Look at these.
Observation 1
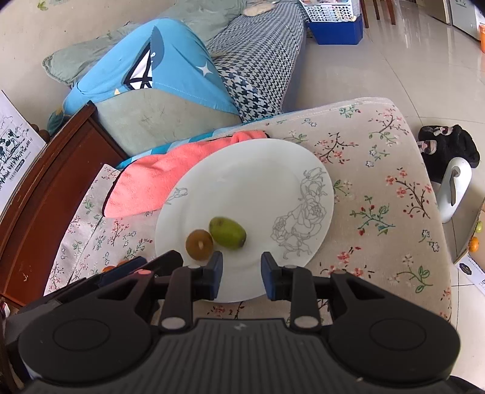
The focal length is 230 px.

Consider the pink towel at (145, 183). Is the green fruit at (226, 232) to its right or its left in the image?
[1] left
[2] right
2
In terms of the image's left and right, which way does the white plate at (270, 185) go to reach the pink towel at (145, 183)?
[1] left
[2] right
1
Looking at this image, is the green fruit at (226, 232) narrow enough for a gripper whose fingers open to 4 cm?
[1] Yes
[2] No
1
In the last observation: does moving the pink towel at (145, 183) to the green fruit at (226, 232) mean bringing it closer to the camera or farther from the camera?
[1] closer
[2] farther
1
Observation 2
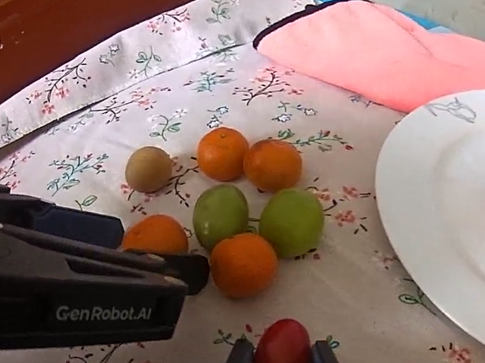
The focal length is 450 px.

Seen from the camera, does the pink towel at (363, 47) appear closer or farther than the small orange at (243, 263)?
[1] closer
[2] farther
2
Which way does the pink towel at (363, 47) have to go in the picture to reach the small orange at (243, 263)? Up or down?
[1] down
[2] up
1
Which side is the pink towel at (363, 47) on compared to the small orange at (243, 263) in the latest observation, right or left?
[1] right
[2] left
1
